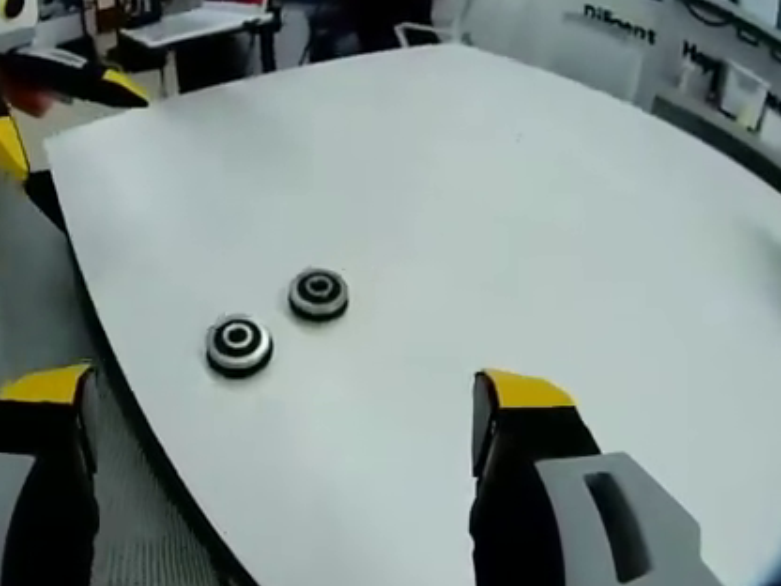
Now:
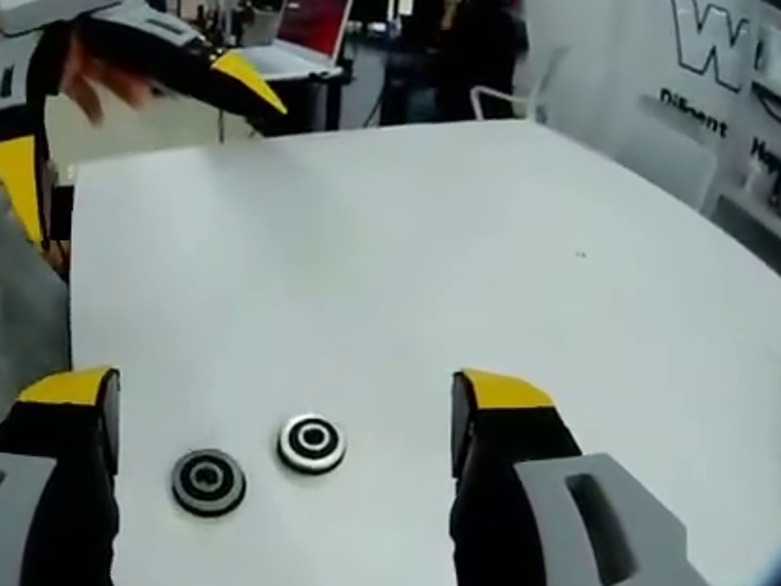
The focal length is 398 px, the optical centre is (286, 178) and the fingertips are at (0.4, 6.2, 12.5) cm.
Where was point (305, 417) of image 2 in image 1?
[308, 272]
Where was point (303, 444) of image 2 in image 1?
[310, 292]
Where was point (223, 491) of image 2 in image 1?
[254, 347]
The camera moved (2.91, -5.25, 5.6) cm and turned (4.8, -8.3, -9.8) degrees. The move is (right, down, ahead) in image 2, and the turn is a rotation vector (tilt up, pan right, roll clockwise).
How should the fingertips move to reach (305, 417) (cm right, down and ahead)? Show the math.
Match in image 1: (308, 272)
Lens distortion: too large to triangulate
Depth: about 21.9 cm
Right of the camera: about 1.2 cm
Down from the camera: about 15.1 cm
Offset = (right, down, depth) - fingertips = (1.2, 15.1, 21.9) - (0.4, 6.2, 12.5) = (0.8, 8.9, 9.4) cm
Between the fingers? no
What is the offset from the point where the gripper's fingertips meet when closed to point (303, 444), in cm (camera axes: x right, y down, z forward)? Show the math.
Match in image 1: (310, 292)
Lens distortion: too large to triangulate
Depth: about 20.0 cm
Right of the camera: about 1.0 cm
Down from the camera: about 15.9 cm
Offset = (right, down, depth) - fingertips = (1.0, 15.9, 20.0) - (0.4, 6.2, 12.5) = (0.6, 9.7, 7.5) cm
Between the fingers? no
